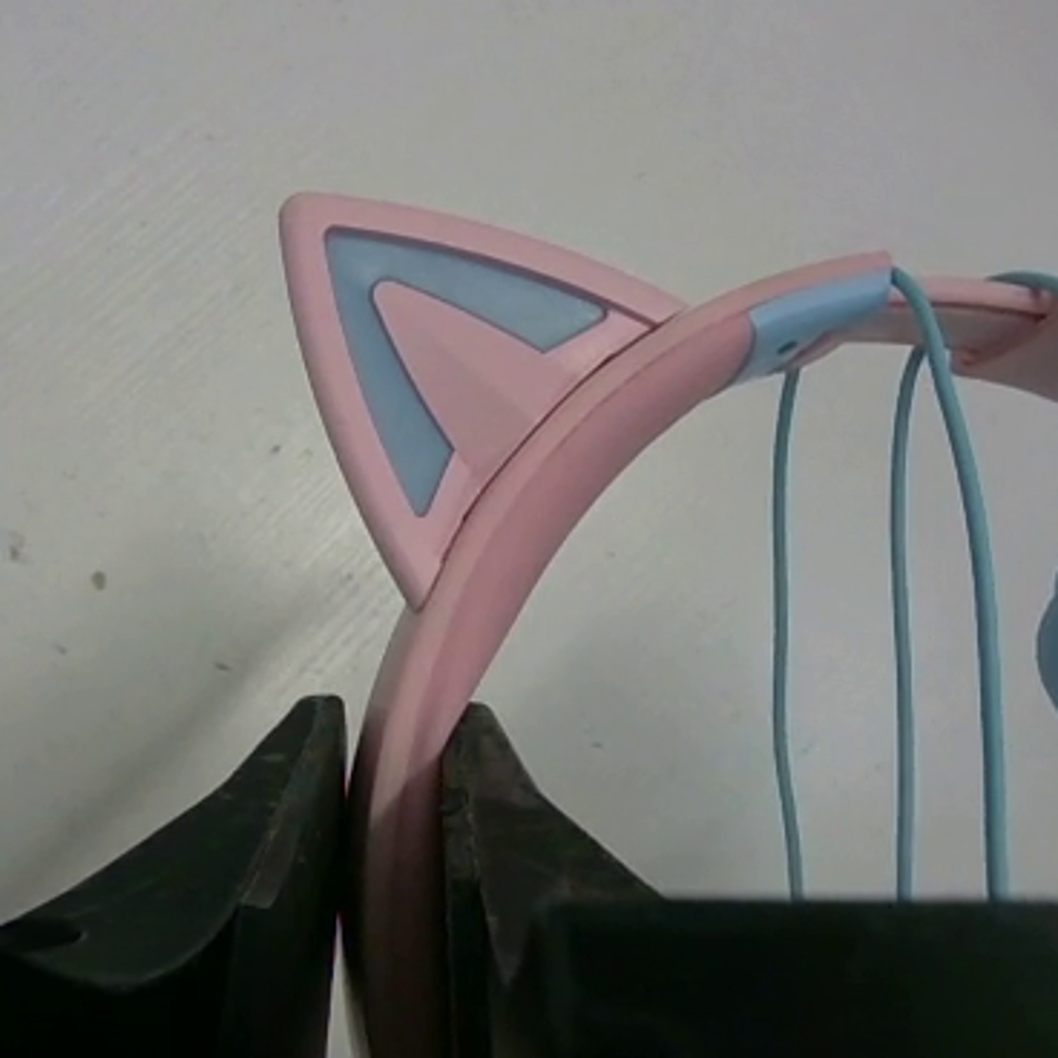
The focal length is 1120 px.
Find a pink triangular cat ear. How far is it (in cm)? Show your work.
Position in the image: (449, 329)
Edge pixels: (283, 221), (526, 436)
Size in pixels = sqrt((526 - 283)^2 + (436 - 221)^2) = 324 px
Real size ≈ 3.8 cm
Depth = focal length * real size / size in pixels = 1120 * 3.8 / 324 = 13.1 cm
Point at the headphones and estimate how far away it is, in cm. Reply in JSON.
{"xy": [490, 369], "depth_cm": 13.5}
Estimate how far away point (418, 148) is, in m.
0.393
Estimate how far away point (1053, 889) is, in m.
0.418
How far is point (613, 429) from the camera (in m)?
0.136
